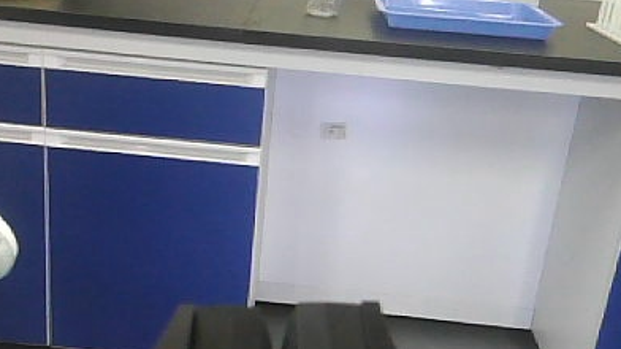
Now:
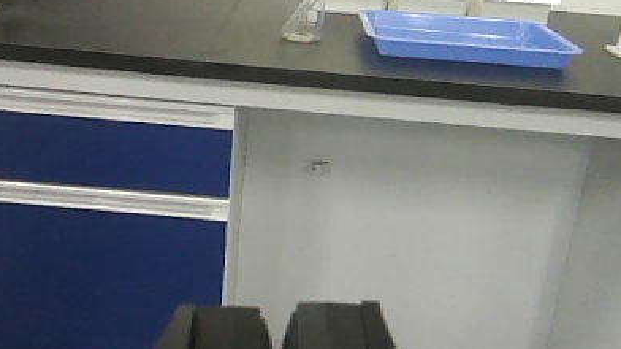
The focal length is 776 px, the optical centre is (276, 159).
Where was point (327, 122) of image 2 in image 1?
[343, 91]
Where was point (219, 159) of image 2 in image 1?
[253, 113]
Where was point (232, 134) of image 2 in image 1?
[264, 91]
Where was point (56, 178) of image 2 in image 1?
[116, 128]
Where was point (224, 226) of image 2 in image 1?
[256, 170]
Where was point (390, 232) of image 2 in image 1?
[398, 189]
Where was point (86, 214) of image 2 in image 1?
[140, 160]
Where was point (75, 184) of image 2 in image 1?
[132, 134]
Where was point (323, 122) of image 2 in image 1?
[341, 91]
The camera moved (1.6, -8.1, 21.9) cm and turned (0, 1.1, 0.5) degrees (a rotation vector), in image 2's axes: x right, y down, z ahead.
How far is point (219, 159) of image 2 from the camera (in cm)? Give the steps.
In image 1: (253, 113)
Lens distortion: small
Corrected for the turn = (253, 113) rotated by (0, -1.1, -0.5) degrees = (238, 113)
Disparity in y = 113 - 159 = -46 px
Pixels from centre = 113 - 159 = -46 px
Depth = (focal length * move down - pixels from centre * move ahead) / disparity = (776 * (-8.1) - (-46) * 21.9) / (-46) = (-6285.6 - (-1007.4)) / (-46) = -5278.2 / (-46) = 114.7 cm
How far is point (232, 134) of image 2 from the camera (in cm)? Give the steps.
In image 1: (264, 91)
Lens distortion: small
Corrected for the turn = (264, 91) rotated by (0, -1.1, -0.5) degrees = (248, 91)
Disparity in y = 91 - 134 = -43 px
Pixels from centre = 91 - 159 = -68 px
Depth = (focal length * move down - pixels from centre * move ahead) / disparity = (776 * (-8.1) - (-68) * 21.9) / (-43) = (-6285.6 - (-1489.2)) / (-43) = -4796.4 / (-43) = 111.5 cm
